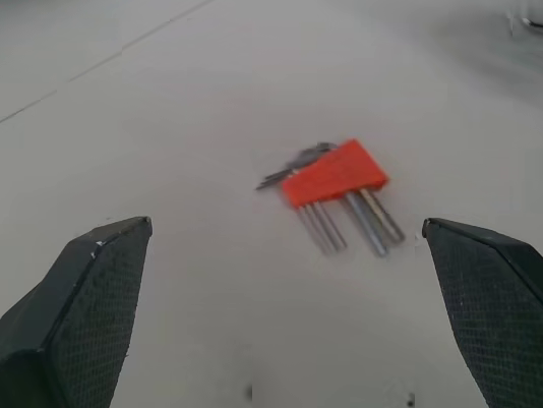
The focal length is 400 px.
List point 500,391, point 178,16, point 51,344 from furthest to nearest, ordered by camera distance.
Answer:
point 178,16 → point 500,391 → point 51,344

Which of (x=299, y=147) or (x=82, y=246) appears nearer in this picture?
(x=82, y=246)

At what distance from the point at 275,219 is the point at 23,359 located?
15.5 cm

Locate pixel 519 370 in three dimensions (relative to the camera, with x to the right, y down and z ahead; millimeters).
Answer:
(42, 29, 70)

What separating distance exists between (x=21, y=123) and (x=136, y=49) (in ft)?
0.32

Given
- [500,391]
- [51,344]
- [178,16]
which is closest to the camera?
[51,344]

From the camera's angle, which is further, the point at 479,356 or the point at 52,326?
the point at 479,356

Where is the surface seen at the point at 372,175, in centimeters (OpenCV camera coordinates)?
(5.1, -1.4, 20.6)

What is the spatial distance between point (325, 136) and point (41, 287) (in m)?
0.19

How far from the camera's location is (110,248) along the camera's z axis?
0.07 metres

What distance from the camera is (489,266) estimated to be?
7.7 cm

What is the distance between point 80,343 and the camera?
0.06 meters

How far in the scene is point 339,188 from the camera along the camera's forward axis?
8.08 inches

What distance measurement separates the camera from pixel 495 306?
7.6cm

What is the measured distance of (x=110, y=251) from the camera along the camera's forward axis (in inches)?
2.88

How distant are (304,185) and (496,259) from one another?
136 millimetres

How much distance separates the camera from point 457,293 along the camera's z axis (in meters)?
0.09

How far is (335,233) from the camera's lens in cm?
19.8

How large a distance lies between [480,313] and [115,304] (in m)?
0.07

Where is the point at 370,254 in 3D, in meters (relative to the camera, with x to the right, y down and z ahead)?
(0.046, 0.024, 0.192)

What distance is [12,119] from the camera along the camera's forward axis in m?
0.25

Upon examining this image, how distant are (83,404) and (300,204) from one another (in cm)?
15.1
